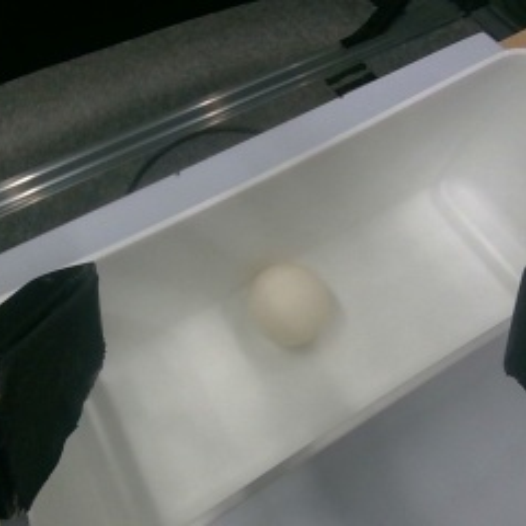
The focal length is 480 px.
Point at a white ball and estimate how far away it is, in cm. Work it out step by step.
Location: (290, 294)
Endpoints: (260, 274), (317, 331)
Apparent size = √((317 − 260)² + (331 − 274)²) = 81 px
Physical size ≈ 4.3 cm
Distance from the camera = focal length × physical size ÷ apparent size = 480 × 4.3 ÷ 81 = 25.5 cm
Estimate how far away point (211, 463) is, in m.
0.226
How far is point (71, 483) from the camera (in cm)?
20.1
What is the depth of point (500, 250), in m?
0.266
